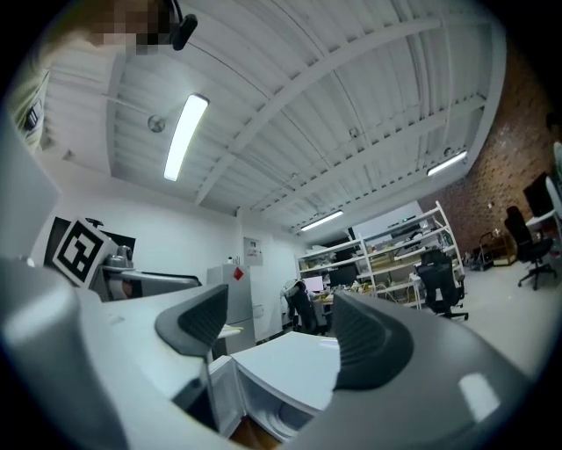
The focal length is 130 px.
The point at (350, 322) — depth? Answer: It's roughly 60 millimeters from the lens.
